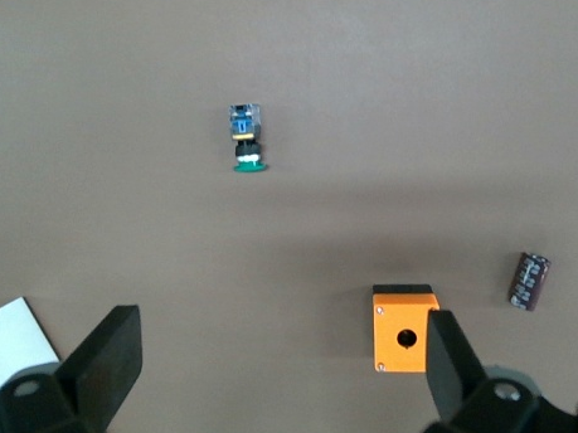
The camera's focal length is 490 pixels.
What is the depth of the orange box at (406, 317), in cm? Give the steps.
Real size ~ 9.7 cm
Opposite edges: (406, 285), (406, 371)
Apparent size = 371 - 285 = 86 px
Distance from the camera = focal length * real size / apparent size = 490 * 9.7 / 86 = 55.3 cm
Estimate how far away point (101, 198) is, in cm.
61.7
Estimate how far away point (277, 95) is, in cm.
58.8
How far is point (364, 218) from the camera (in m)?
0.592
